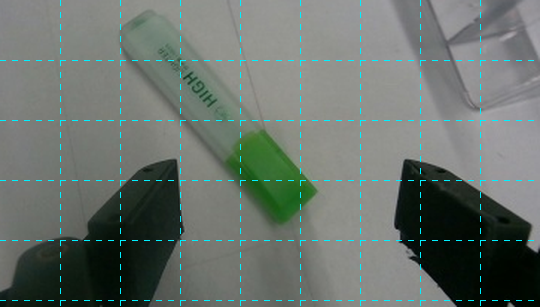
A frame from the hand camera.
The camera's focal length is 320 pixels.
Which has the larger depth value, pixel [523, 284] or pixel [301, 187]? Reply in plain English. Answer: From the camera's viewpoint, the farther of pixel [523, 284] and pixel [301, 187] is pixel [301, 187].
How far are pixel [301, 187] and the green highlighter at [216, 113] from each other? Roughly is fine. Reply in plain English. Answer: Between pixel [301, 187] and the green highlighter at [216, 113], the distance is 2 inches.
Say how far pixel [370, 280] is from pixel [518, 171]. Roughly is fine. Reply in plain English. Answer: The estimated distance from pixel [518, 171] to pixel [370, 280] is 4 inches.
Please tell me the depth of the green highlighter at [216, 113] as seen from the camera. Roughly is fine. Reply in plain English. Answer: The depth of the green highlighter at [216, 113] is 6 inches.
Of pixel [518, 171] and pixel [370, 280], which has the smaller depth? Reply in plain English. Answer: Of pixel [518, 171] and pixel [370, 280], nearest the camera position is pixel [370, 280].
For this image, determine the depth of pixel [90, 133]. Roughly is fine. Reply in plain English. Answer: From the look of it, pixel [90, 133] is 6 inches from the camera.
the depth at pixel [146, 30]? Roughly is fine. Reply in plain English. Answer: The range from the camera to pixel [146, 30] is 6 inches.
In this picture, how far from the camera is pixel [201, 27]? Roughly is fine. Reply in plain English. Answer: The camera sees pixel [201, 27] at a depth of 7 inches.
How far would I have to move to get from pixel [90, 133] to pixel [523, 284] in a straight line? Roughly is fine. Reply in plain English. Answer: The distance of pixel [90, 133] from pixel [523, 284] is about 7 inches.
